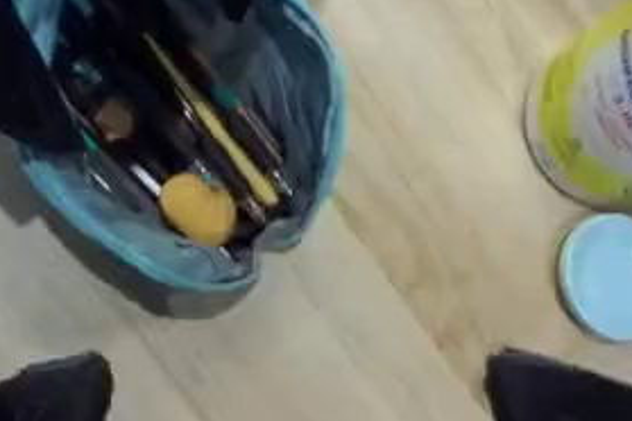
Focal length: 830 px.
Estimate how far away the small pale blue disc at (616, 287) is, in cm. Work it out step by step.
Physical span ≈ 8.1 cm
Edges: (616, 213), (616, 342)
Apparent span = 342 - 213 = 129 px
Depth = focal length × physical span / apparent span = 830 × 8.1 / 129 = 52.1 cm
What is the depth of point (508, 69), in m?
0.524
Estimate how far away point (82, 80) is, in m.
0.412
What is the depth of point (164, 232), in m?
0.412
